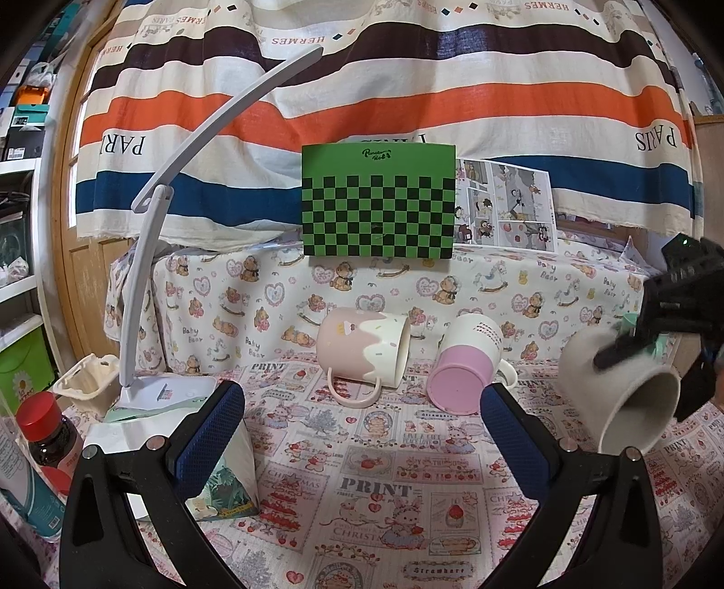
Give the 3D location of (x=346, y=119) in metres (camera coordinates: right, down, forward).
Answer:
(-0.020, -0.256, 0.330)

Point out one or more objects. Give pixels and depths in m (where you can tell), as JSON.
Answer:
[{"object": "white-and-pink mug", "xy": [465, 363], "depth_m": 0.239}, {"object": "cup", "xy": [619, 390]}]

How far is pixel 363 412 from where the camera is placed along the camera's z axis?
26.8 centimetres

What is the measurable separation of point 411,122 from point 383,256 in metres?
0.248

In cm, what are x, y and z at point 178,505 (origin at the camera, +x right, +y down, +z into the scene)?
(-4.3, 4.8, 4.2)

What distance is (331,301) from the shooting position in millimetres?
360

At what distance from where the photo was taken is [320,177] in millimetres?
287

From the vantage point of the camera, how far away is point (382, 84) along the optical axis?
0.987 feet

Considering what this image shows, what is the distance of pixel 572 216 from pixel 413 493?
1.721 feet

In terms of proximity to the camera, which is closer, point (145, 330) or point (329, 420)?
point (329, 420)

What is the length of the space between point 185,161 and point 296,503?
0.970 feet

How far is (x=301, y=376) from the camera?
0.331 m

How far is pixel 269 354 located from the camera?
1.239 feet

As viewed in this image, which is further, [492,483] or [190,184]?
[190,184]

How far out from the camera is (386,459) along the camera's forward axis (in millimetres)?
207

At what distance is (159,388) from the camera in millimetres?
246

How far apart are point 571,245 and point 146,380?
27.07 inches

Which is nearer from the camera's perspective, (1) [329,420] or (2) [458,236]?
(1) [329,420]
